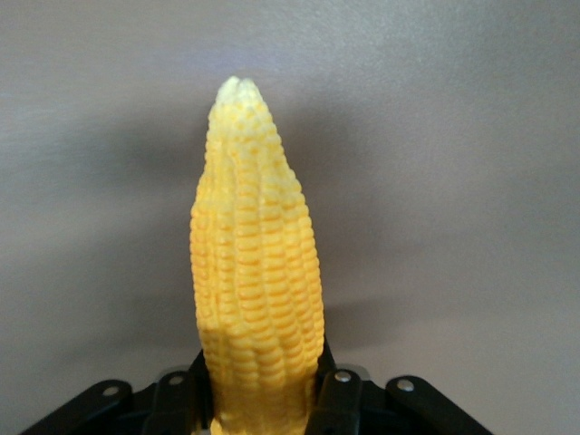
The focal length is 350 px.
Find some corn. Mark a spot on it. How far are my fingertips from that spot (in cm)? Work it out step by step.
Where the fingertips would meet: pixel (269, 346), depth ≈ 16.4 cm
Corn: pixel (255, 258), depth ≈ 10.9 cm
Forward = object depth − fingertip depth = 10.9 − 16.4 = -5.5 cm
Right of the fingertips ≈ -0.1 cm
Down from the fingertips ≈ -4.7 cm
Total distance = √(forward² + right² + down²) = √((-5.5)² + (-0.1)² + (-4.7)²) = 7.2 cm
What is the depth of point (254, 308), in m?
0.11
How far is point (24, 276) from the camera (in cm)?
15.4
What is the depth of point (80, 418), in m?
0.10
